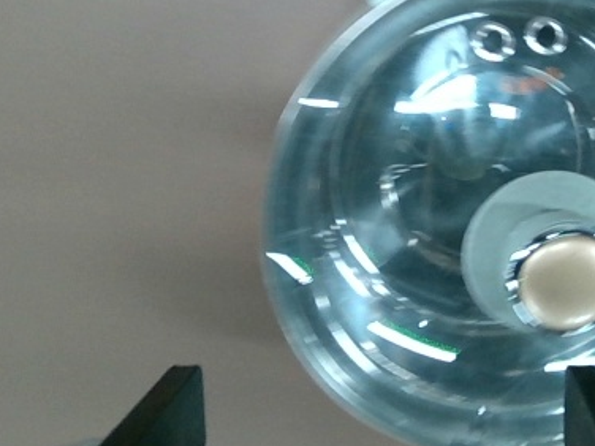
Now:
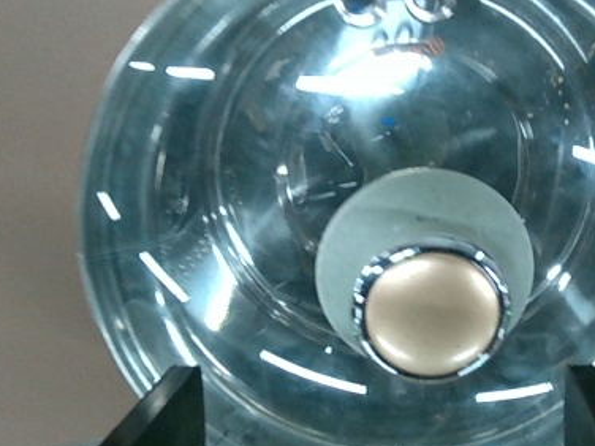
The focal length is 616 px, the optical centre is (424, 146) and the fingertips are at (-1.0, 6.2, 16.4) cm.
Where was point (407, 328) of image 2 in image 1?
[551, 294]
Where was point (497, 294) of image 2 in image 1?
out of view
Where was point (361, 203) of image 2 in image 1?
[500, 200]
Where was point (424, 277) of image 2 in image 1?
[563, 254]
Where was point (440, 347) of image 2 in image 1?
[577, 307]
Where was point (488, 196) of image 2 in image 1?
out of view
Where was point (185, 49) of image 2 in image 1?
[340, 86]
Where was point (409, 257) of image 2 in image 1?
[549, 239]
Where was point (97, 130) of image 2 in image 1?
[280, 152]
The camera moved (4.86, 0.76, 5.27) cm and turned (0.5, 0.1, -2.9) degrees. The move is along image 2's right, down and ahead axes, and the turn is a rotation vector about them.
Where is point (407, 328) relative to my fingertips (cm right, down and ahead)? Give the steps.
In image 1: (551, 294)
Lens distortion: small
With the camera's turn undone = (551, 294) rotated by (-0.5, -0.1, 2.9) degrees = (542, 306)
Disparity in x = 542 - 407 = 135 px
Pixels from centre = 542 - 424 = 118 px
Depth = (focal length * move right - pixels from centre * move ahead) / disparity = (616 * 4.86 - 118 * 5.27) / 135 = (2993.76 - 621.86) / 135 = 2371.9 / 135 = 17.6 cm
Right of the camera = (x - centre x) * depth / focal length = (407 - 424) * 17.6 / 616 = -0.5 cm
Down from the camera = (y - centre y) * depth / focal length = (328 - 146) * 17.6 / 616 = 5.2 cm
Offset = (right, down, depth) - fingertips = (-0.5, 5.2, 17.6) - (-1.0, 6.2, 16.4) = (0.5, -1.0, 1.2) cm
Would closing now pinch that exact spot? maybe
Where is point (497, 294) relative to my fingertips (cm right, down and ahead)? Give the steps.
In image 1: out of view, so can't triangulate
Depth: about 17.6 cm
Right of the camera = (x - centre x) * depth / focal length = (497 - 424) * 17.6 / 616 = 2.1 cm
Down from the camera = (y - centre y) * depth / focal length = (294 - 146) * 17.6 / 616 = 4.2 cm
Offset = (right, down, depth) - fingertips = (2.1, 4.2, 17.6) - (-1.0, 6.2, 16.4) = (3.1, -2.0, 1.2) cm
Would closing now pinch that exact spot? maybe
